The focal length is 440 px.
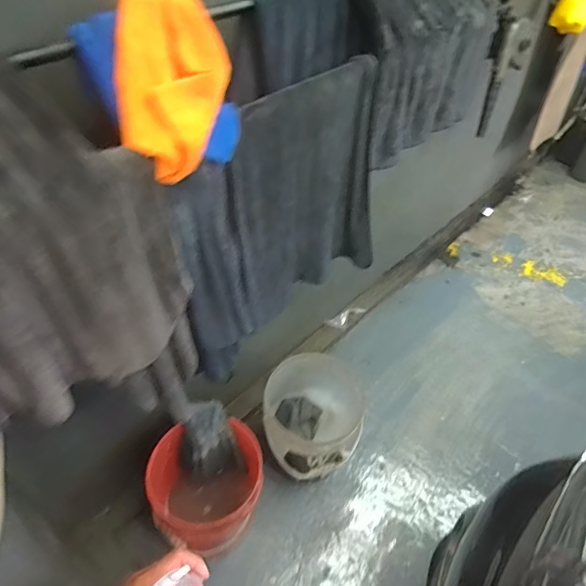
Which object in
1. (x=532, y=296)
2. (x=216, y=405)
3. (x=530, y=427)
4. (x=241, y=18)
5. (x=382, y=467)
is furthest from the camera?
(x=532, y=296)

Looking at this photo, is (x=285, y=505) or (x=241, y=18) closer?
(x=241, y=18)

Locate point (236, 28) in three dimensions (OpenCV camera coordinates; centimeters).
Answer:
(-9.3, -43.5, 72.5)

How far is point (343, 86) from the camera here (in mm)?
800

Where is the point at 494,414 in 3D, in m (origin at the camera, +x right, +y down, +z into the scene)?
(0.867, 0.526, 1.900)

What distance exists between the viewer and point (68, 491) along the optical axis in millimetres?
1147

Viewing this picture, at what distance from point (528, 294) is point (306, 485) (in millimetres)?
1697

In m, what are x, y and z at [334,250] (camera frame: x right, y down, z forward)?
(0.107, -0.110, 1.141)

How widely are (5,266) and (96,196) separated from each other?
0.13 meters

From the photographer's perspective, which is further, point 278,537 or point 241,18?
point 278,537

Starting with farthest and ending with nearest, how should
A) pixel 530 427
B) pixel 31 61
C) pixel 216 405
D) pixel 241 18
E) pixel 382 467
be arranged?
pixel 530 427 > pixel 382 467 > pixel 216 405 > pixel 241 18 > pixel 31 61

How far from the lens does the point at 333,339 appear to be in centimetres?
204.6

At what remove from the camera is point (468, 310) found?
2334mm

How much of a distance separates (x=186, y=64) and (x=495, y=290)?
2318mm

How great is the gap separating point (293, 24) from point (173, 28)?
11.72 inches

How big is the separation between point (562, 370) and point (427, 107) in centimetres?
159.9

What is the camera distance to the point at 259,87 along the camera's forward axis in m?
0.83

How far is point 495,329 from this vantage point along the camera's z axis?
2.26 m

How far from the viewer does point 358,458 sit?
5.547 ft

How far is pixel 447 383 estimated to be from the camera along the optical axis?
1.97 metres

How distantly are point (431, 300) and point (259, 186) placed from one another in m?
1.78

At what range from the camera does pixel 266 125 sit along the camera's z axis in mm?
718

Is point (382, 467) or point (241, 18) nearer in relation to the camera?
point (241, 18)
